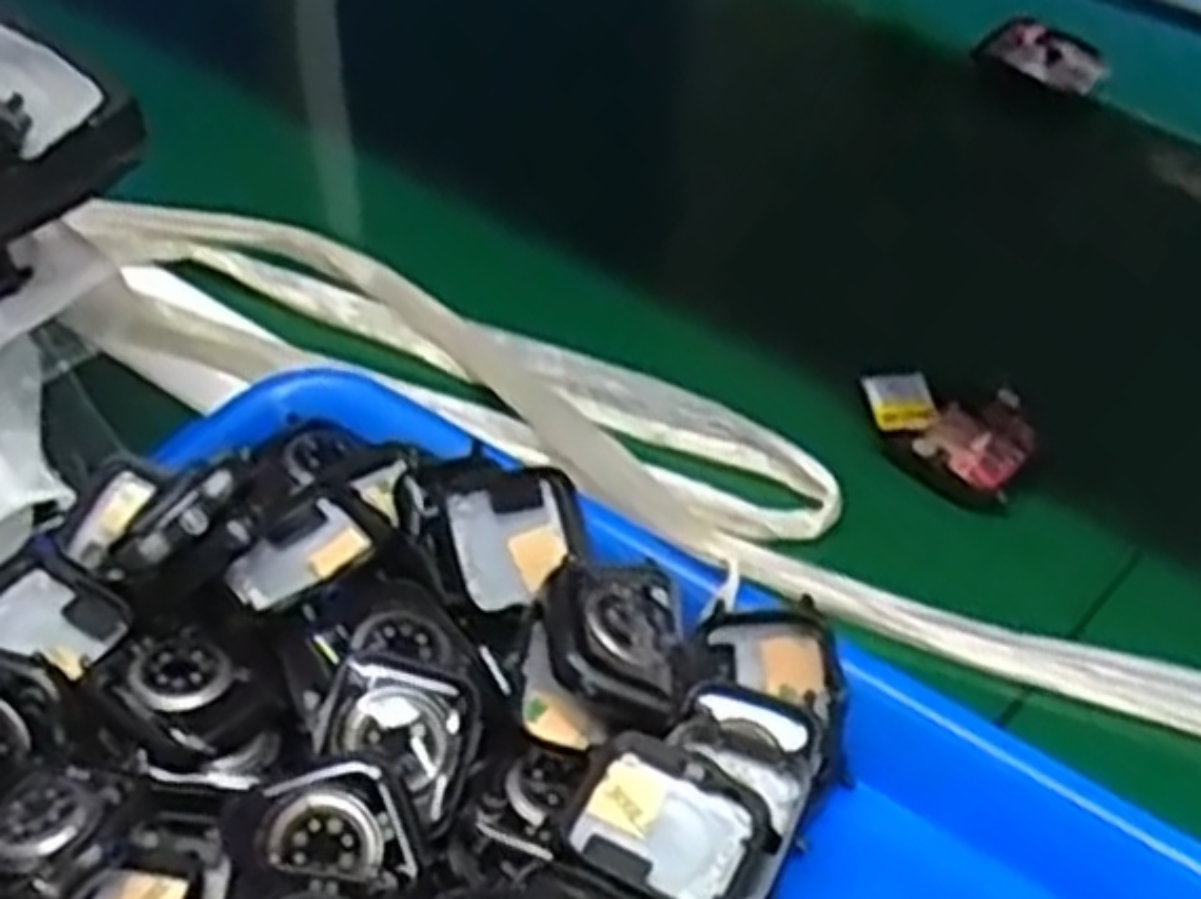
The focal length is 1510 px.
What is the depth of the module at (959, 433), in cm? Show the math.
Endpoints: (878, 439), (1038, 440)
Real size ≈ 5.0 cm
Size in the image = √((1038 − 878)² + (440 − 439)²) = 160 px
Depth = focal length × real size / size in the image = 1510 × 5.0 / 160 = 47.2 cm
